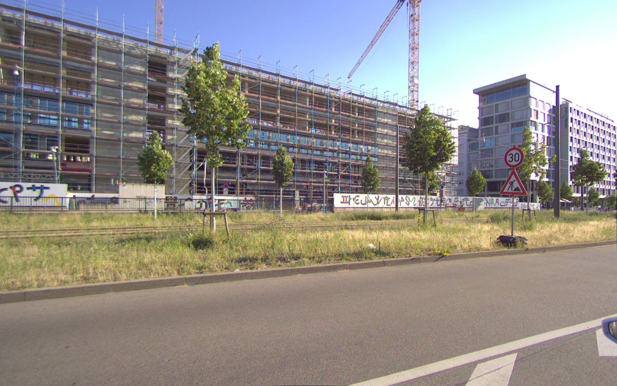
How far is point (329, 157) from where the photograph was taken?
53659 mm

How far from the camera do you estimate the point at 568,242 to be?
1004 cm

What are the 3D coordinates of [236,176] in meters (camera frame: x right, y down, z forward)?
(-9.61, -2.35, 41.08)

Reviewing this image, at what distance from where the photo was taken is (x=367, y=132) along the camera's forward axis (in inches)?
2514

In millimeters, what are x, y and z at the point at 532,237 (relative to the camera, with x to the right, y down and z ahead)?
(7152, 1310, 10218)

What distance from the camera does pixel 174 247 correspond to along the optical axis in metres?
8.03

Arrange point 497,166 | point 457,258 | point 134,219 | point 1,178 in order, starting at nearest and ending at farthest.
point 457,258, point 497,166, point 134,219, point 1,178

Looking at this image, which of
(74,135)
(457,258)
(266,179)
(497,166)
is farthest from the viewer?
(266,179)

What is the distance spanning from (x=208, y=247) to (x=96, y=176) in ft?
121

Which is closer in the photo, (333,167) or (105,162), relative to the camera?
(105,162)

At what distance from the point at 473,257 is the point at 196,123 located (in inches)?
331

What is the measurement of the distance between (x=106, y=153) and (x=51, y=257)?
3549cm

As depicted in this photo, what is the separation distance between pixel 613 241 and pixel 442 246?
27.3 feet

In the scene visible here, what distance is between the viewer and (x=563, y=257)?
26.7 feet

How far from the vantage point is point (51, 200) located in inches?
1162

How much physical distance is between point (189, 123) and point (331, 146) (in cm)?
4519

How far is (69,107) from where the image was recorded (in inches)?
1414

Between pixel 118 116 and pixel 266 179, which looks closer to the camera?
pixel 118 116

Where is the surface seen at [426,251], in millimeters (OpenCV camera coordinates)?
(2840, 1334, 7785)

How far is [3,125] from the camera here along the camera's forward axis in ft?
104

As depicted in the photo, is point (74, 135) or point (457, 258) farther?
point (74, 135)

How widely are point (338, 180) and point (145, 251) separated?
4771 cm

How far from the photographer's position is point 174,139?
4198 centimetres
